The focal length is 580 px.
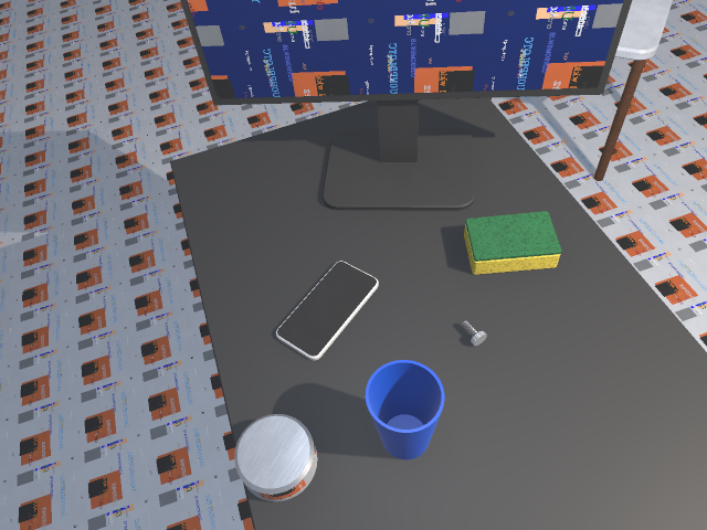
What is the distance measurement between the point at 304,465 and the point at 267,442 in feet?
0.154

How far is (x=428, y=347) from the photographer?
27.76 inches

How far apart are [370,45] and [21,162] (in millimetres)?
1970

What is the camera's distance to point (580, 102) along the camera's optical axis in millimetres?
2127

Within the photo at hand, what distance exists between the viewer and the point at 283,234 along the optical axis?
0.832 m

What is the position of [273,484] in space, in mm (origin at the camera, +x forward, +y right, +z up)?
(583, -81, -221)

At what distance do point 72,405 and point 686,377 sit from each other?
4.769 ft

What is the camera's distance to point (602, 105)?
2106mm

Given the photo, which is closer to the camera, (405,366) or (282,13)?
(405,366)

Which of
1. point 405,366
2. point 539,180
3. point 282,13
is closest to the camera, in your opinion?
point 405,366

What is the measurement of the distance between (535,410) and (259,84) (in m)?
0.534

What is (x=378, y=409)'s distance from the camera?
607 millimetres

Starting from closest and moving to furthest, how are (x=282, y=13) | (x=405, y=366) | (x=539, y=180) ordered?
(x=405, y=366) → (x=282, y=13) → (x=539, y=180)

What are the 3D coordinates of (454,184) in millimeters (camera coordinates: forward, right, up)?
(851, 145, 115)

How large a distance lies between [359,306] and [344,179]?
228 mm

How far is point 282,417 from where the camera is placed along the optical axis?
62.6 cm

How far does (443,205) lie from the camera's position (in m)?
0.828

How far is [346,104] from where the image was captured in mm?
2234

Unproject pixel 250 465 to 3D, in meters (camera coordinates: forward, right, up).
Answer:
(0.596, -0.107, -0.207)

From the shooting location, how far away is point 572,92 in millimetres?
759

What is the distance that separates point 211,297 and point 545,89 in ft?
1.672

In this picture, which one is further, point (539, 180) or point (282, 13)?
point (539, 180)
